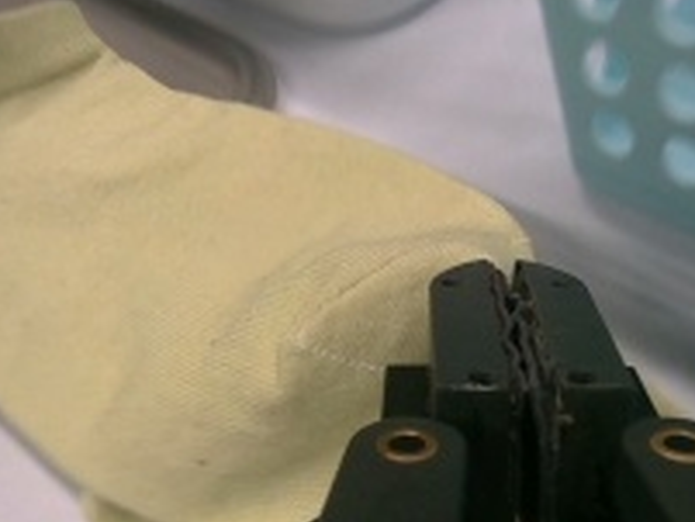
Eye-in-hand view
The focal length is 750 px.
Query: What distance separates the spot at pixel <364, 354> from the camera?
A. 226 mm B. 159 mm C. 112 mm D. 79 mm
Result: C. 112 mm
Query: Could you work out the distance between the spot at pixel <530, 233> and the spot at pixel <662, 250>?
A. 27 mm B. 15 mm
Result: A. 27 mm
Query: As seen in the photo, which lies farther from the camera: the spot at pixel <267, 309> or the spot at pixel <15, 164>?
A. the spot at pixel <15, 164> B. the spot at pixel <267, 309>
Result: A. the spot at pixel <15, 164>
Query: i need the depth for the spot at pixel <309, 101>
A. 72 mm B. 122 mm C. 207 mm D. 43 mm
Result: C. 207 mm
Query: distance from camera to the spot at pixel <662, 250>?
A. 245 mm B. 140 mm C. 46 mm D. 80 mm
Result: B. 140 mm
